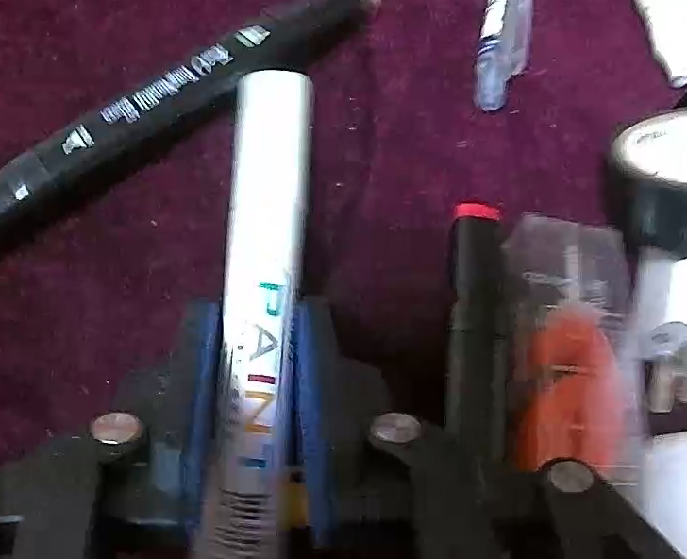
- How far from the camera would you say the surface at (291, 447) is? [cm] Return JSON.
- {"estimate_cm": 10.2}
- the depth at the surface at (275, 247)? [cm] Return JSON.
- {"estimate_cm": 11.7}
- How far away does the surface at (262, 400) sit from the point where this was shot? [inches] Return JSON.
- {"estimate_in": 4.1}
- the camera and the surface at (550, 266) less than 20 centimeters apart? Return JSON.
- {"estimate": true}
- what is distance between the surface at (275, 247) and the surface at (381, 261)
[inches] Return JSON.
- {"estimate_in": 1.3}
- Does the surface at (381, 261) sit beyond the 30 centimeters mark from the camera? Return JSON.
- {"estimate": false}
